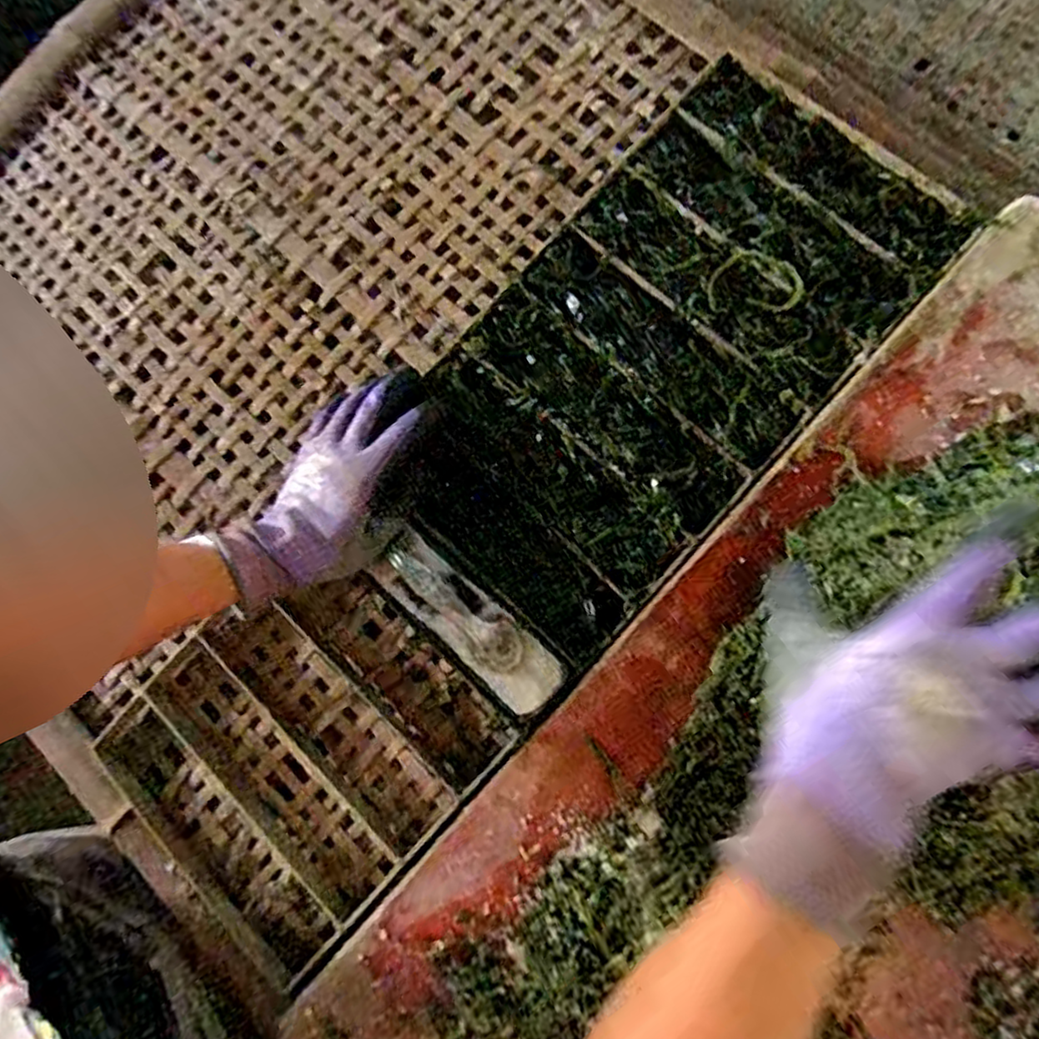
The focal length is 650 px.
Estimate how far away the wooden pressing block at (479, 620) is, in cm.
45.1
